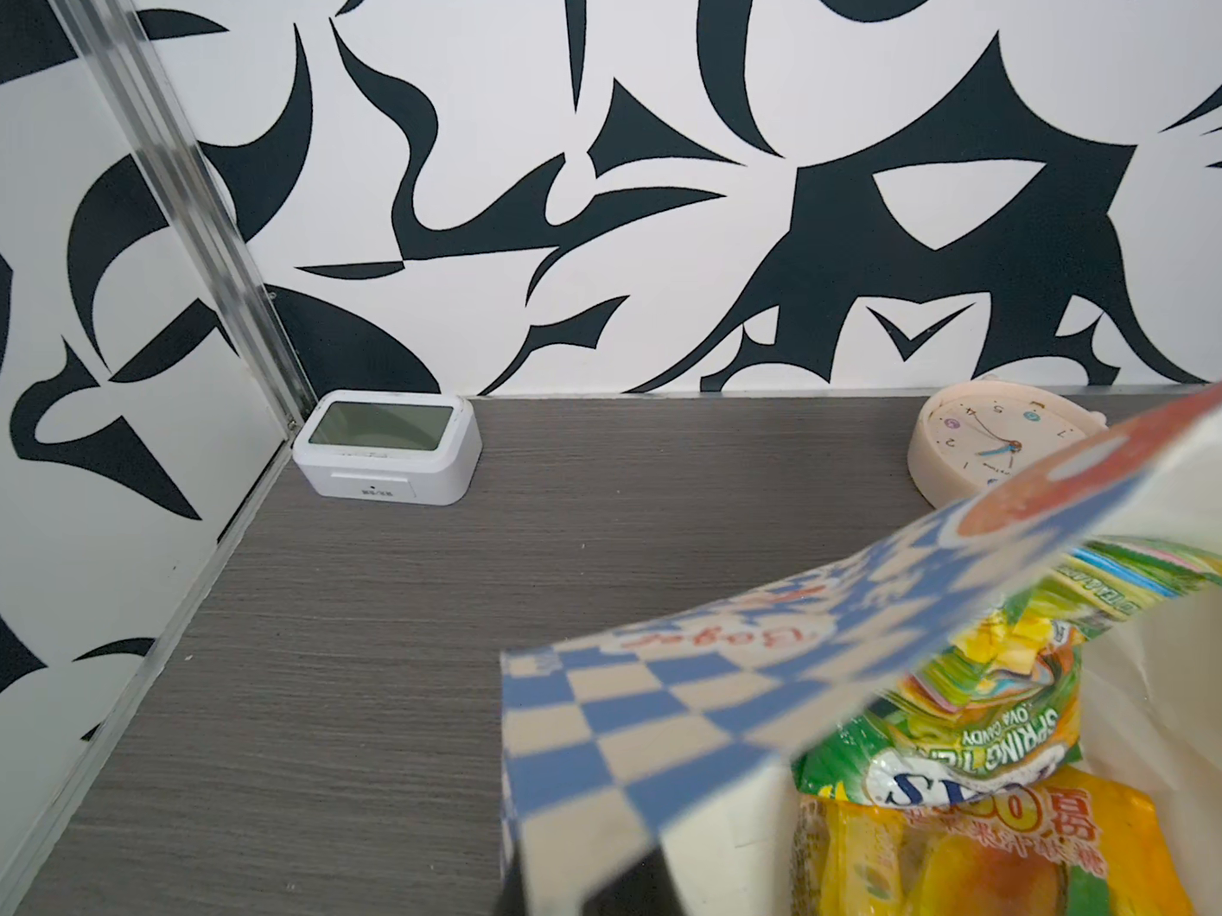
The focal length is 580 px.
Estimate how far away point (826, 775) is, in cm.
26.4
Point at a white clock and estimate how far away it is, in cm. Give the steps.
Location: (988, 426)
Edges: (908, 468), (1054, 394)
Size in pixels = √((1054 - 908)² + (468 - 394)²) = 164 px
Physical size ≈ 12.9 cm
Distance = focal length × physical size / size in pixels = 580 × 12.9 / 164 = 45.6 cm
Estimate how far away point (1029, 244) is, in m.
0.458
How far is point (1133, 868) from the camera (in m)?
0.233
